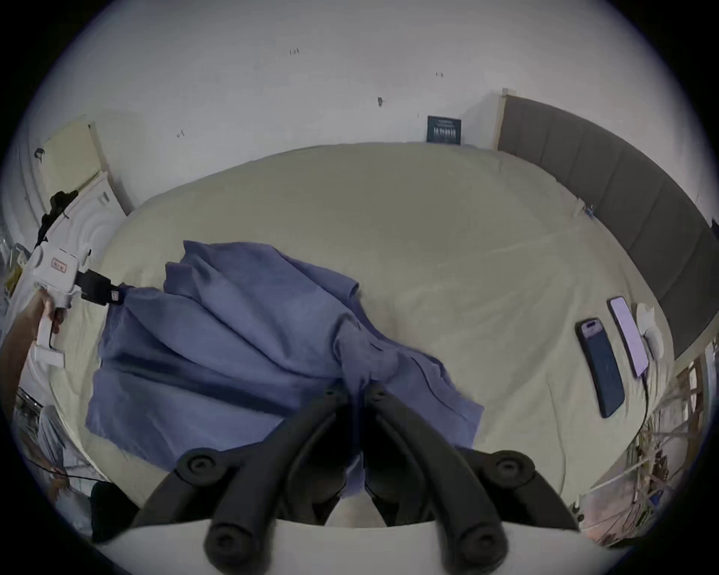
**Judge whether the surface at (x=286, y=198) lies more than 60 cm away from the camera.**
no

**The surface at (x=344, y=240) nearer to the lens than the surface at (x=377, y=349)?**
no

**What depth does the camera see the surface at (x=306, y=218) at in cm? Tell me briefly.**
The camera sees the surface at (x=306, y=218) at a depth of 37 cm.

